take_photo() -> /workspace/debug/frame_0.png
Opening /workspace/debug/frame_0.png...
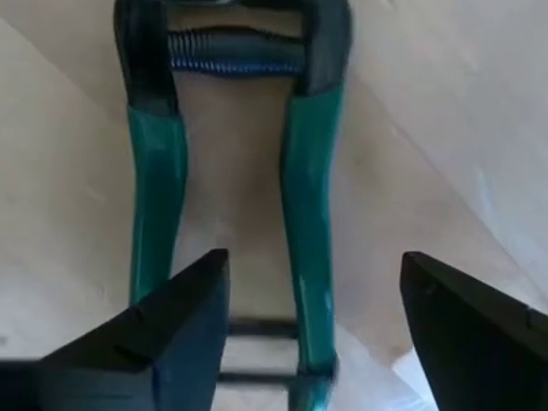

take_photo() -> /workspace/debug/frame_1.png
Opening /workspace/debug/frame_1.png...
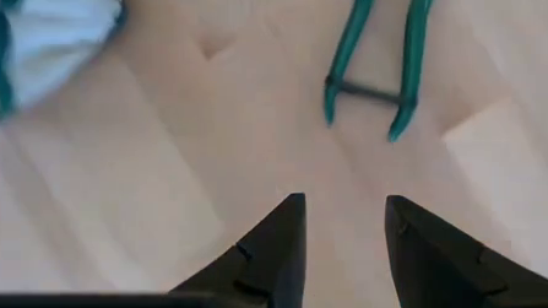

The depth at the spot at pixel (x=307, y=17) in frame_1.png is 23.1 cm.
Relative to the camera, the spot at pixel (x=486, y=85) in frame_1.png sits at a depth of 21.1 cm.
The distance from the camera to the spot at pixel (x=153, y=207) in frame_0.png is 9.9 cm.
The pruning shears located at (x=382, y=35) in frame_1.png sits 22.2 cm from the camera.
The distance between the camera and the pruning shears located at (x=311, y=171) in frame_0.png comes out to 9.9 cm.
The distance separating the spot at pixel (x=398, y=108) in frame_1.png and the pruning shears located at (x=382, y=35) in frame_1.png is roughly 4.3 cm.
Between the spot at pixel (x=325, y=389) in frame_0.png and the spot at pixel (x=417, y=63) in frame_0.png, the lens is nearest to the spot at pixel (x=417, y=63) in frame_0.png.
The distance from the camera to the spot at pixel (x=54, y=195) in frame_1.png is 27.8 cm.
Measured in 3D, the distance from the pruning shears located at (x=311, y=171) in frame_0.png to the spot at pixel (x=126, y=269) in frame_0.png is 5.2 cm.
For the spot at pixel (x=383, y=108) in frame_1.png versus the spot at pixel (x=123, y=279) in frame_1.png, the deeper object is the spot at pixel (x=123, y=279) in frame_1.png.
